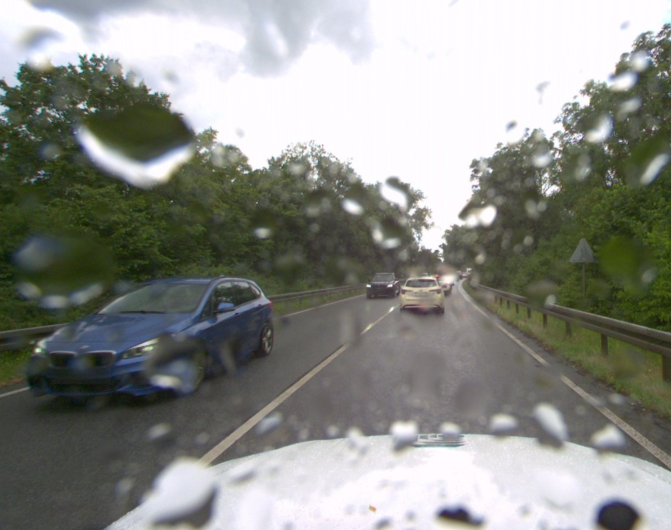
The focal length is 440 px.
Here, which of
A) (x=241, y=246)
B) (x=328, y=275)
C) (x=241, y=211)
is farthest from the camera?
(x=328, y=275)

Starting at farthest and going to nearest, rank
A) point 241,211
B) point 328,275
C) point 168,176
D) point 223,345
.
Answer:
point 328,275, point 241,211, point 168,176, point 223,345

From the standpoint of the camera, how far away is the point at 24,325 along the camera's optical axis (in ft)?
33.2

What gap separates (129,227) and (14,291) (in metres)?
5.85

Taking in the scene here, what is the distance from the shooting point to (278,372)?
7204 millimetres

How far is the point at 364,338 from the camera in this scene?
1057cm

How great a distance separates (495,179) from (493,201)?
169 cm

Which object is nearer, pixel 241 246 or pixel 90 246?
pixel 90 246

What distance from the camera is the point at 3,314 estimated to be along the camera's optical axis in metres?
9.88

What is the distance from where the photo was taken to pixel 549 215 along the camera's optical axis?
91.7 feet

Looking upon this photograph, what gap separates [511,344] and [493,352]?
1.06 meters

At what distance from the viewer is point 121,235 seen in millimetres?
16060

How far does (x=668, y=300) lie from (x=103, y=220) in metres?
15.8

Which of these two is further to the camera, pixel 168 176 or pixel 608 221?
pixel 168 176

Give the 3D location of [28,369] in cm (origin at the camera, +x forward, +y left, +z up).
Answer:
(833, 488, -171)

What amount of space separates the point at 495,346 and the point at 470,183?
2483 cm

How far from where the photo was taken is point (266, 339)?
873 centimetres

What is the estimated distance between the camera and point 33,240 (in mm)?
11556

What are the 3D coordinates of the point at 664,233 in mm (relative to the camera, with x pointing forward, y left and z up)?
(8755, -7576, 728)

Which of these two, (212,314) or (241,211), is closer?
(212,314)

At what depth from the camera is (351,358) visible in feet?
26.7

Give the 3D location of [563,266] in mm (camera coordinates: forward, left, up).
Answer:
(16209, -9237, -42)

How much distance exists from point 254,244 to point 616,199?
2061 centimetres
